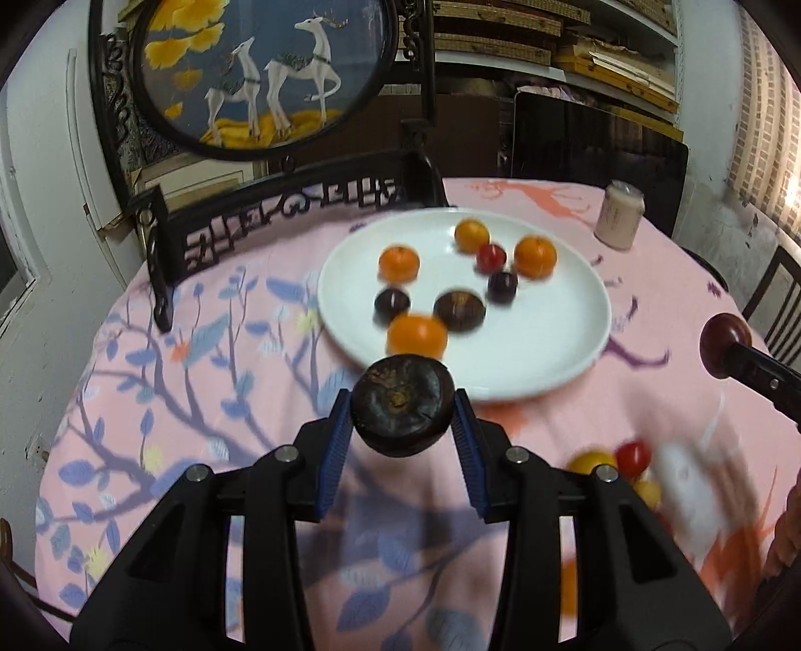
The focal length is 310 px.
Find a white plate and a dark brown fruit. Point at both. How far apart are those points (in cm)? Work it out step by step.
White plate: pixel (529, 346), depth ≈ 22.7 cm
Dark brown fruit: pixel (401, 401), depth ≈ 10.8 cm
Difference in the image plane ≈ 10.2 cm
Depth difference = 22.7 - 10.8 = 11.9 cm
Straight-line distance = sqrt(difference in the image plane^2 + depth difference^2) = sqrt(10.2^2 + 11.9^2) = 15.7 cm
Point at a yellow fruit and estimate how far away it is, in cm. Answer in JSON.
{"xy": [585, 462], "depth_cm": 13.4}
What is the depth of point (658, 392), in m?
0.190
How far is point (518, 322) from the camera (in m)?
0.247
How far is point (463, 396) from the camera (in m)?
0.111
